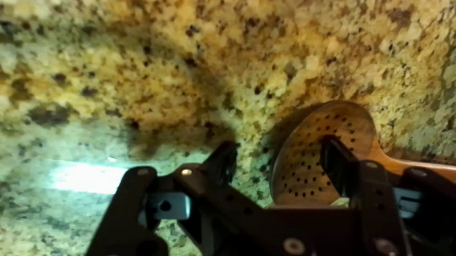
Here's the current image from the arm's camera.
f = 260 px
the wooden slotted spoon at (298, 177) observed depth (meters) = 0.175
